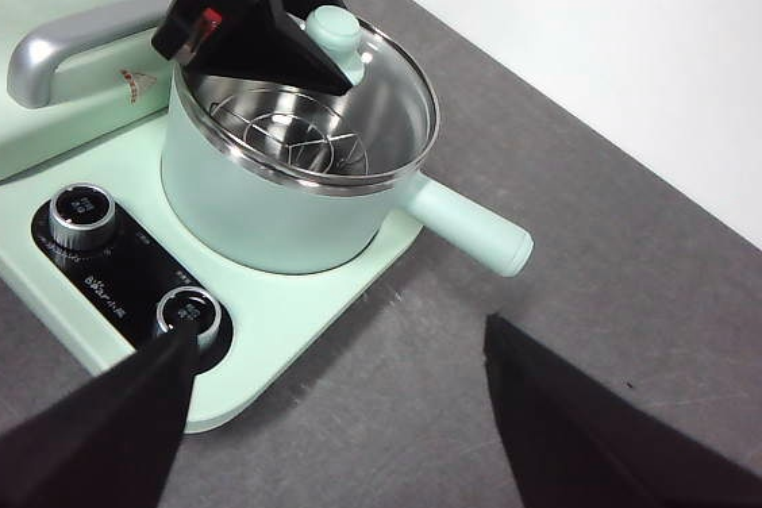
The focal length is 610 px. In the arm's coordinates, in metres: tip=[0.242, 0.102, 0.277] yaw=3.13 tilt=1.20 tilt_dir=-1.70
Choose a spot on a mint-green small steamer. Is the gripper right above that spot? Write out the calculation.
Mint-green small steamer: at (264, 193)
Going straight down, the gripper lands: below the image
Offset right in the image ≈ -0.006 m
Offset up in the image ≈ 0.158 m
Image right, in the arm's axes = (cos(yaw), sin(yaw)) = (cos(3.13), sin(3.13)) = (-1.000, 0.012)
Image up, in the arm's axes = (-sin(yaw), cos(yaw)) = (-0.012, -1.000)
Move = offset right × image right + offset up × image up = -0.006 × (-1.000, 0.012) + 0.158 × (-0.012, -1.000) = (0.004, -0.158) m
Goal = tip + move = (0.242, 0.102) + (0.004, -0.158) = (0.246, -0.056) m
Length of the move = √(0.004² + (-0.158)²) = 0.158 m
Lined up (within 0.02 m)? 0.158 ≥ 0.02, so no
